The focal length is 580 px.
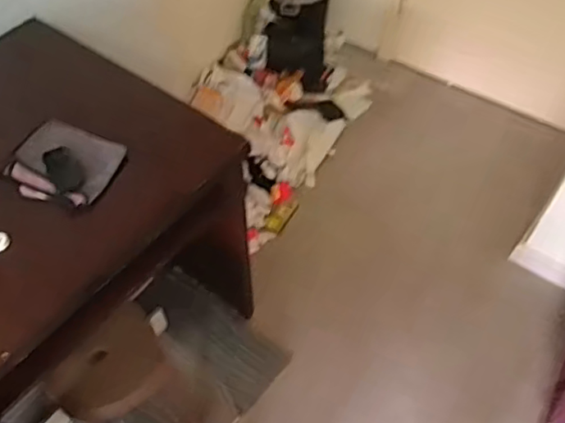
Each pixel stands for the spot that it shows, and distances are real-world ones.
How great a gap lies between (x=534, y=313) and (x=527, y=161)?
0.60 m

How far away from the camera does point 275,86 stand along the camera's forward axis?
234.1 centimetres

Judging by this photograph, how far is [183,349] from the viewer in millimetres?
1685

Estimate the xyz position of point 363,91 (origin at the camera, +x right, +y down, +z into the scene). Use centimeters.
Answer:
(32.4, -47.1, 240.1)

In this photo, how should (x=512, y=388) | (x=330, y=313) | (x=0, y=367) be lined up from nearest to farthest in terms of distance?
(x=0, y=367), (x=512, y=388), (x=330, y=313)

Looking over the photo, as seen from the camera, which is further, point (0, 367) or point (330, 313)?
point (330, 313)

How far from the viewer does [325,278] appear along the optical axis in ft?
6.50

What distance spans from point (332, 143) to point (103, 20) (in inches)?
35.39

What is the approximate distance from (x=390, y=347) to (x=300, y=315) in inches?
11.96

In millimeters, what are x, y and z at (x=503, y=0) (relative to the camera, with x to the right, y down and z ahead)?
(776, -730, 2141)

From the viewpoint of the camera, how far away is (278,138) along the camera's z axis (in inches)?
87.08

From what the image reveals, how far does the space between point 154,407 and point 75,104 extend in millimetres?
849

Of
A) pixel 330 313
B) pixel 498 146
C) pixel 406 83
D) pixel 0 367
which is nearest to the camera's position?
pixel 0 367

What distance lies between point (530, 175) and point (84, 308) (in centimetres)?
166.0

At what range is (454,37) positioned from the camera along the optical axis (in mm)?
2325

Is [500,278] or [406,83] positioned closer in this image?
[500,278]

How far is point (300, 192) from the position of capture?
206.7 centimetres

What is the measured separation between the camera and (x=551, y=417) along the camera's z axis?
4.605 ft

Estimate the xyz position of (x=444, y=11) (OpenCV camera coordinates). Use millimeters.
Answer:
(604, -737, 2278)

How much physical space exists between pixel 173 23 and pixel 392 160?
2.956 ft

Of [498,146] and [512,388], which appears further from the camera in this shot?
[498,146]

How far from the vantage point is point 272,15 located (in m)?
2.38

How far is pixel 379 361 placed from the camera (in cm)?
178.0
